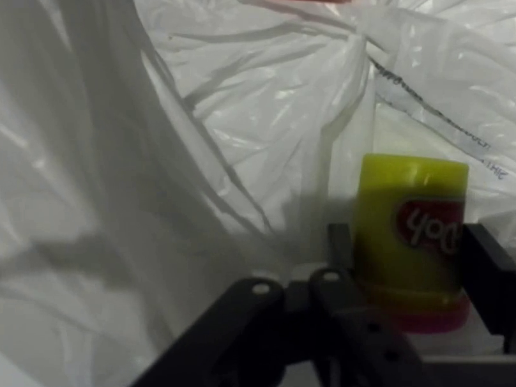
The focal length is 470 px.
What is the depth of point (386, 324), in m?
0.098
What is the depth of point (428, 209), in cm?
15.4
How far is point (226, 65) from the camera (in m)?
0.176
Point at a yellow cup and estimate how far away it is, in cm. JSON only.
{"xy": [403, 243], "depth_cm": 15.6}
